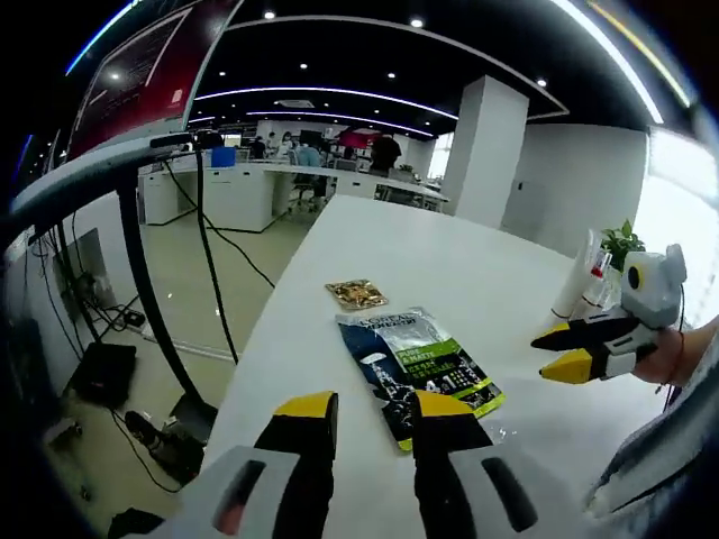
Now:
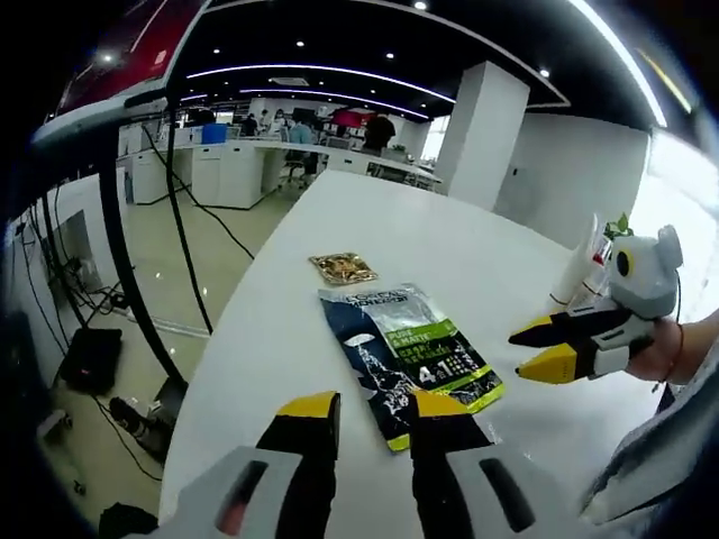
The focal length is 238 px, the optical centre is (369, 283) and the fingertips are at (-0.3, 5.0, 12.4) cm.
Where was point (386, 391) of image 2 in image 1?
[397, 401]
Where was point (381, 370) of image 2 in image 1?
[392, 383]
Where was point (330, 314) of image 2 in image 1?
[347, 337]
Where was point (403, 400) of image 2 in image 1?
[412, 409]
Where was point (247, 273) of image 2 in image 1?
[269, 301]
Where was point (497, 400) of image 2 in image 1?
[496, 408]
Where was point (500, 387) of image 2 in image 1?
[500, 397]
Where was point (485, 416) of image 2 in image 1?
[486, 421]
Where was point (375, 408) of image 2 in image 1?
[388, 415]
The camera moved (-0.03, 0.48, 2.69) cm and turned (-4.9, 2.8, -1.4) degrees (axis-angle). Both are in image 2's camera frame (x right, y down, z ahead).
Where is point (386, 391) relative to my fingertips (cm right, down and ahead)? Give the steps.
Match in image 1: (397, 401)
Lens distortion: too large to triangulate
Depth ~ 14.5 cm
Right of the camera ~ 1.1 cm
Down from the camera ~ 7.1 cm
Offset = (right, down, depth) - fingertips = (1.1, 7.1, 14.5) - (-0.3, 5.0, 12.4) = (1.4, 2.1, 2.1) cm
Between the fingers? no
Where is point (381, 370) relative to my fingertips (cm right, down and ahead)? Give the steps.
Match in image 1: (392, 383)
Lens distortion: too large to triangulate
Depth ~ 16.0 cm
Right of the camera ~ 0.8 cm
Down from the camera ~ 6.1 cm
Offset = (right, down, depth) - fingertips = (0.8, 6.1, 16.0) - (-0.3, 5.0, 12.4) = (1.1, 1.1, 3.6) cm
Between the fingers? no
